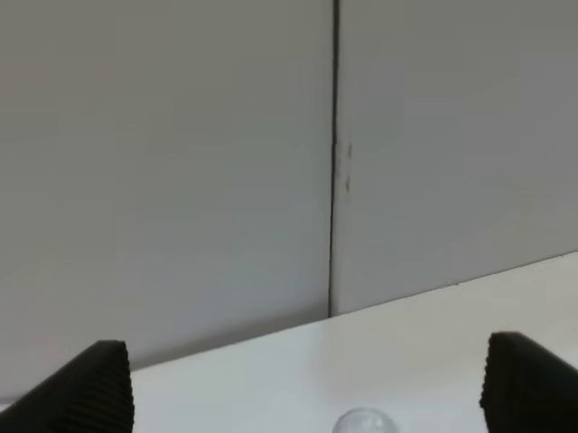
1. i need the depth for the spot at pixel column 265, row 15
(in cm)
38.4
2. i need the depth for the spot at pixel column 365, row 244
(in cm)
54.5
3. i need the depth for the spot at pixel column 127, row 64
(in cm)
37.0
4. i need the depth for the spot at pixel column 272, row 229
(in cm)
49.8
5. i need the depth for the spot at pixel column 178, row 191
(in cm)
44.1
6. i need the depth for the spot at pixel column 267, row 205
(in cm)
48.1
